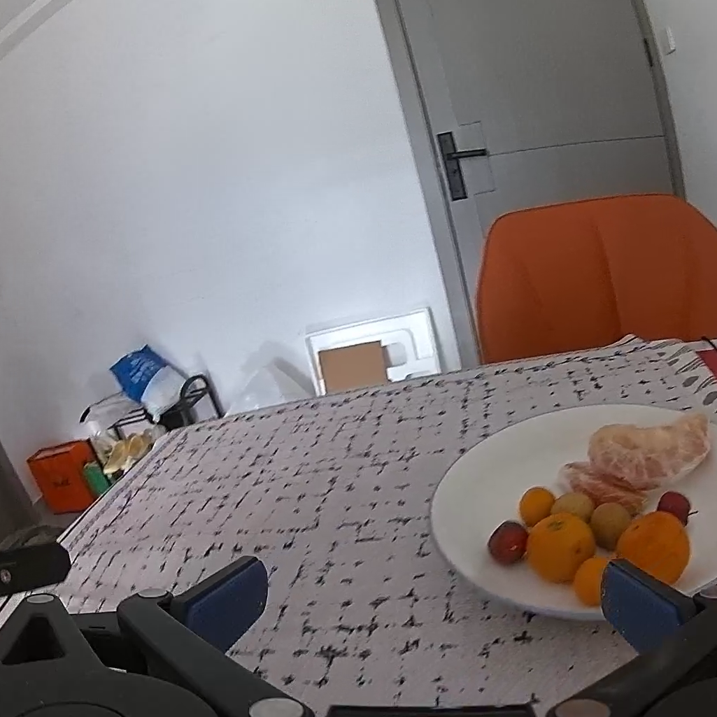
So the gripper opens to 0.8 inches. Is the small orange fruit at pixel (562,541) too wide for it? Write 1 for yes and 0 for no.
1
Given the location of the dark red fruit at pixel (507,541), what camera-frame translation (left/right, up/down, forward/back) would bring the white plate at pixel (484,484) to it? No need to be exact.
Right: 0 inches, then down: 1 inch, then back: 2 inches.
